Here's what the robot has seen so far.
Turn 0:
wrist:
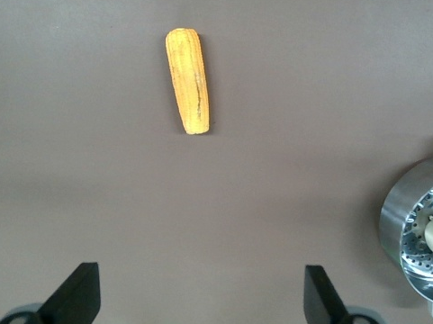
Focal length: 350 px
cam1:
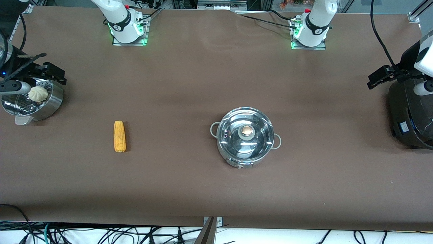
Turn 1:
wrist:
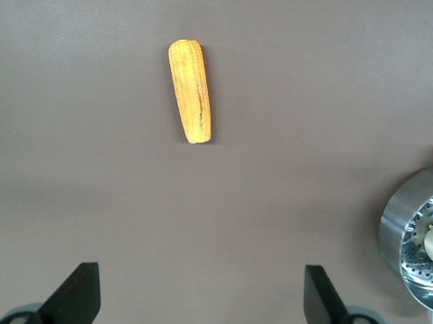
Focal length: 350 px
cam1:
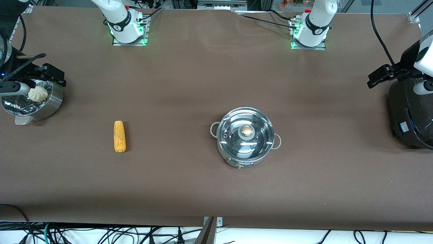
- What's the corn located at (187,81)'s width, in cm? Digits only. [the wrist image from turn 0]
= 4.8
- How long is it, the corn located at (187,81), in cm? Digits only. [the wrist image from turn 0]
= 15.5
